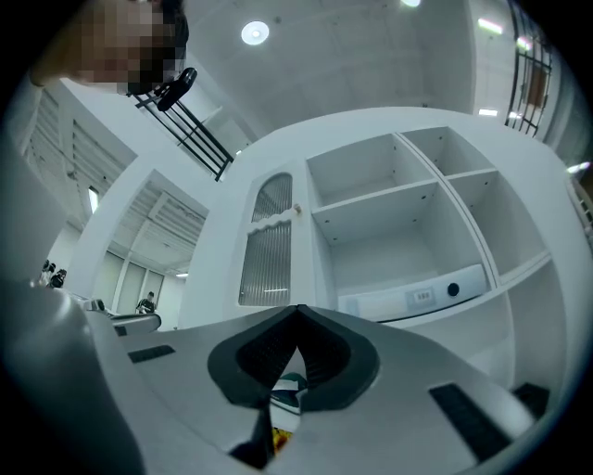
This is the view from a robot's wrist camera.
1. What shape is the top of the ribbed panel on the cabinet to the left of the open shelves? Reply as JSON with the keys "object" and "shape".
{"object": "ribbed panel", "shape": "arched"}
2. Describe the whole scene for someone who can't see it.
A wide-angle camera looks past a grey gripper with dark jaws toward a white cabinet that has open compartments and a ribbed panel. A person, with the face blurred out, is at the upper left, and lights shine from the ceiling. More of the large indoor space can be seen through openings on the left.
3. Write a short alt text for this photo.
A fisheye view over a gripper's jaws toward a white cabinet with open shelves in a bright indoor space.
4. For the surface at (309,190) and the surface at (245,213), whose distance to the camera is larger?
The surface at (245,213) is further away.
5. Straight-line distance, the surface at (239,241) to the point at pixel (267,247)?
It's about 5.3 inches.
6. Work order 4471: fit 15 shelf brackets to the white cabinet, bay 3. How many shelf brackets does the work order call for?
15 shelf brackets
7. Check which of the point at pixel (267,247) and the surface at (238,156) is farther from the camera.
The surface at (238,156), it's more distant.
